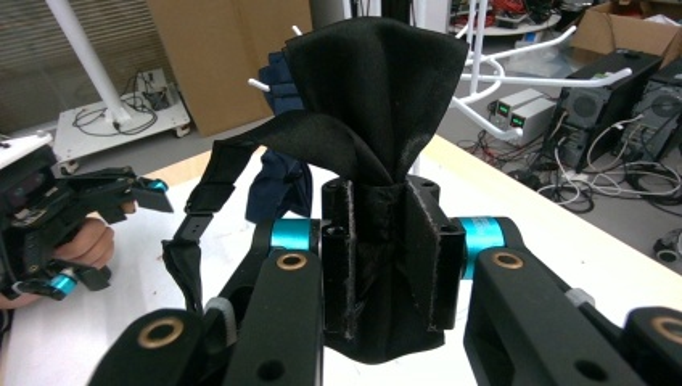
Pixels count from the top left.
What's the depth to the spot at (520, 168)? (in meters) approximately 1.49 meters
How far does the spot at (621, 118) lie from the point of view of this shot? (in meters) approximately 1.35 meters
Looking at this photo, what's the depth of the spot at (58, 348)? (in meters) approximately 0.32 meters
